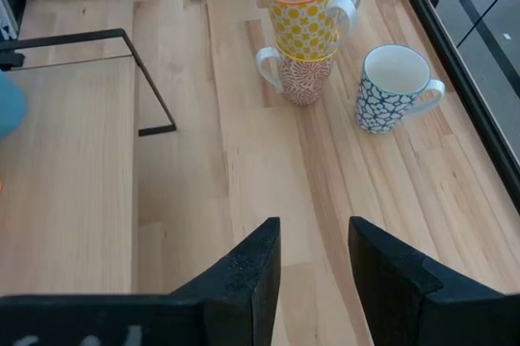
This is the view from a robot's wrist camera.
- If the patterned mug at pixel x=397, y=81 and the yellow-rimmed mug at pixel x=302, y=18 were packed in a box in reverse order from how the photo shows them, which side would the yellow-rimmed mug at pixel x=302, y=18 be on, right or left?
- Right.
- Compared with the right side of the image, does the left side show less or more of the patterned mug at pixel x=397, y=81?
- Less.
- If this image loads line by line from the top down, which of the patterned mug at pixel x=397, y=81 or the yellow-rimmed mug at pixel x=302, y=18 appears on screen first?
- The yellow-rimmed mug.
